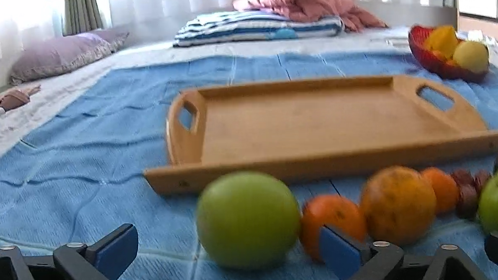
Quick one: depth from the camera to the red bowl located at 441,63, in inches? It's about 20.8 inches away.
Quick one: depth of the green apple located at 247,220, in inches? It's about 6.3 inches away.
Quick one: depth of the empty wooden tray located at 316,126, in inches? It's about 13.8 inches away.
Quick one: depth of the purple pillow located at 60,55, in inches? It's about 45.3 inches away.
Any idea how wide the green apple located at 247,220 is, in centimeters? I'd say 5.9 centimeters.
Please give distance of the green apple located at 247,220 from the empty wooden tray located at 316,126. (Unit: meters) Around 0.219 meters, point to point.
